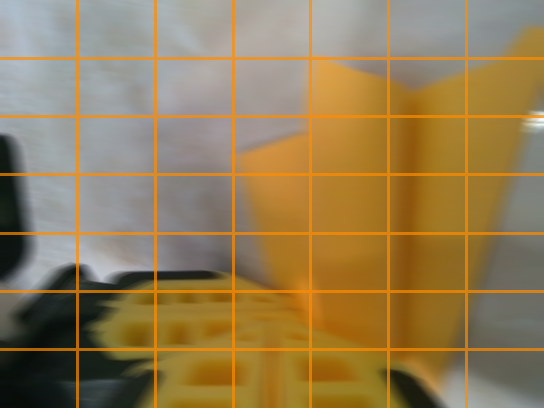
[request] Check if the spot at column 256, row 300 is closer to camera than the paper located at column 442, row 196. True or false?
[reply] false
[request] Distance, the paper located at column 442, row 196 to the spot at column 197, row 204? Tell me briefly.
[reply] The distance is about 3.9 inches.
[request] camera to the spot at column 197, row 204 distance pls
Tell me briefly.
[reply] It's roughly 5.6 inches from the lens.
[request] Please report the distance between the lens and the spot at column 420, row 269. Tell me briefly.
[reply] I'd say 3.2 inches.
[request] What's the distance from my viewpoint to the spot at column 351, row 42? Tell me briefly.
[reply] Close to 3.1 inches.
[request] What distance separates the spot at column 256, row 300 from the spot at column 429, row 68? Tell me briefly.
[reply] roughly 3.3 inches
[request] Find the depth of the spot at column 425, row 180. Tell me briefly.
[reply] 3.0 inches, roughly.
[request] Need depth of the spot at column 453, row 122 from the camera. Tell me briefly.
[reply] The camera is 2.7 inches from the spot at column 453, row 122.
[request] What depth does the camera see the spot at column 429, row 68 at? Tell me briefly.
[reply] About 2.8 inches from the camera.
